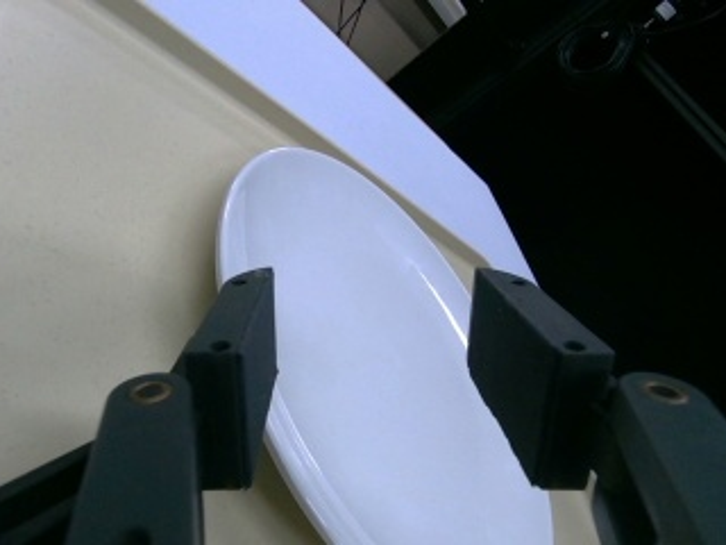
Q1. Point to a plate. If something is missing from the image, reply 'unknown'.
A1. column 366, row 228

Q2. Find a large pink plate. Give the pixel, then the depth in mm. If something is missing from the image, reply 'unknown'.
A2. unknown

